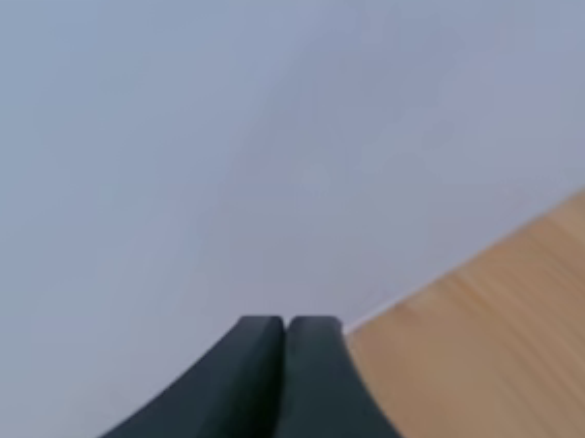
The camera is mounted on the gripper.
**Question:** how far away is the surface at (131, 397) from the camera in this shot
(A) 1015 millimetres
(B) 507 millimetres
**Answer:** B

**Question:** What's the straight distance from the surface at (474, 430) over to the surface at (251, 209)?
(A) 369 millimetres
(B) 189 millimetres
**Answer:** B

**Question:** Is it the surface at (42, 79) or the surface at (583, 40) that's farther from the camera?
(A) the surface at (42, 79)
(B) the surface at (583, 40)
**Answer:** B

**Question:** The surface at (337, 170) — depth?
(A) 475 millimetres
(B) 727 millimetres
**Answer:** A

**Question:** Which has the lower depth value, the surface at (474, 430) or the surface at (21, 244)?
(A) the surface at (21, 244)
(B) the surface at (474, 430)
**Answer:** A

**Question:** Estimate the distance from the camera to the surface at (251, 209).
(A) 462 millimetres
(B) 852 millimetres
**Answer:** A

